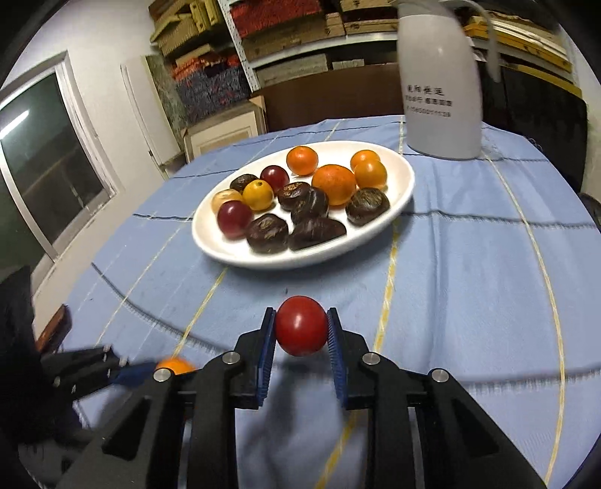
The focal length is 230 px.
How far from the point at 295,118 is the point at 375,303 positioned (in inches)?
45.56

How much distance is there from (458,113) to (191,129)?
1497mm

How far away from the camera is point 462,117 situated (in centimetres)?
22.4

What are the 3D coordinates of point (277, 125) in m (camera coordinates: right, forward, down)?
(-0.134, 1.086, -0.699)

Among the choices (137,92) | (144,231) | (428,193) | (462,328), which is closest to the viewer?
(462,328)

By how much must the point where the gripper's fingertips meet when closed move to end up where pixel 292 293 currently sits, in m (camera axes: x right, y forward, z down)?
(-0.009, 0.055, -0.007)

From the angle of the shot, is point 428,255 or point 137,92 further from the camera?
point 137,92

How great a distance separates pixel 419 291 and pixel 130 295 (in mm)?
333

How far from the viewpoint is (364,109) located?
2.996ft

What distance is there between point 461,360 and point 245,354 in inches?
5.03

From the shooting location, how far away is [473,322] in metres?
0.12

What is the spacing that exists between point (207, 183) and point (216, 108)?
1151mm

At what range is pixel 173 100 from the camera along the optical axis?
3.746 feet

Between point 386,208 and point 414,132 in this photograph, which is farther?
point 414,132

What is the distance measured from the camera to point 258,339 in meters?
0.09

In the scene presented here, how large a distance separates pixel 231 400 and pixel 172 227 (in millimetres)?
360

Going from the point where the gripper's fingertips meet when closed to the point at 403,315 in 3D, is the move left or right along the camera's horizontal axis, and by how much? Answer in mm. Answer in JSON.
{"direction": "right", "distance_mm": 68}

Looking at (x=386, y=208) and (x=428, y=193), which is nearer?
(x=386, y=208)

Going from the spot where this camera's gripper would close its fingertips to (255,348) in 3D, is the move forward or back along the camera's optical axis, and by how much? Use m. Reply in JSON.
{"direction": "back", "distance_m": 0.043}

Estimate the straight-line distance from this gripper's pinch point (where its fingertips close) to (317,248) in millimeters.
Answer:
51

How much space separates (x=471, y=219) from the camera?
0.18 metres

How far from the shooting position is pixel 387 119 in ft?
1.47

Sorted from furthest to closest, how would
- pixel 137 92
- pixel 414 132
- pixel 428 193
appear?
pixel 137 92 > pixel 414 132 > pixel 428 193

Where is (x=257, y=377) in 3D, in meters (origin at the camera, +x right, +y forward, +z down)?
(-0.015, 0.071, 0.041)

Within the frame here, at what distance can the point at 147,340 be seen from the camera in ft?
0.61

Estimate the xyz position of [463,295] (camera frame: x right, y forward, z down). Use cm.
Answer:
(11.8, 13.8, 2.9)

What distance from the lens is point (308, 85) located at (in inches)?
35.66
